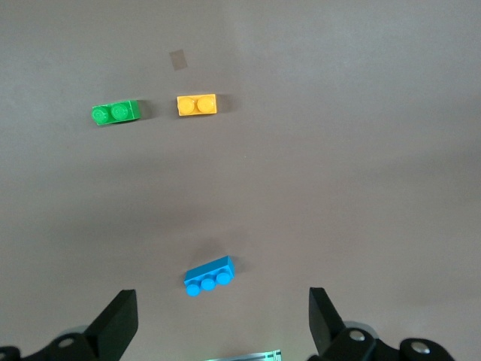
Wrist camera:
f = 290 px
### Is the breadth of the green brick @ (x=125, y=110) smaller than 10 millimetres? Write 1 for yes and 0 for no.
0

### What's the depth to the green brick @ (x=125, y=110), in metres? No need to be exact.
Approx. 0.46 metres

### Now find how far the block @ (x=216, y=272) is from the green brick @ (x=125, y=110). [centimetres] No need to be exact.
Approx. 33 centimetres

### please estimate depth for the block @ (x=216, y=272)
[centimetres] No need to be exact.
Approx. 56 centimetres

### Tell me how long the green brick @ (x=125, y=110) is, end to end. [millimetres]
Approx. 73 millimetres

